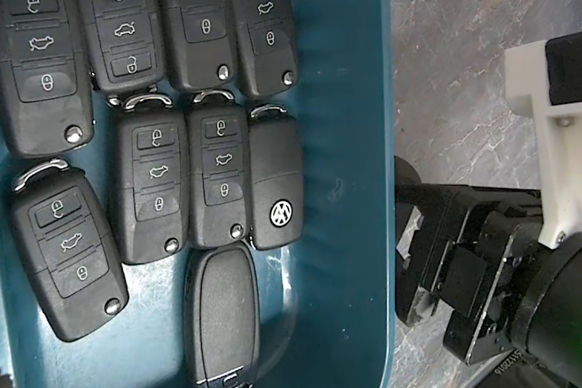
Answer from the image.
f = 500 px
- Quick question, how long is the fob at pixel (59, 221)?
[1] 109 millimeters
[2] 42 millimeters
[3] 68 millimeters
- [3]
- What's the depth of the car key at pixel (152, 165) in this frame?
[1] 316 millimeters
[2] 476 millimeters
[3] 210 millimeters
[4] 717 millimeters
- [3]
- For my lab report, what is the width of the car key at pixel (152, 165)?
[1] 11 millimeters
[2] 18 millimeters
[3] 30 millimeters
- [3]
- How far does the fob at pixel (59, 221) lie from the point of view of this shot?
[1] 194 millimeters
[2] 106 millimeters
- [1]
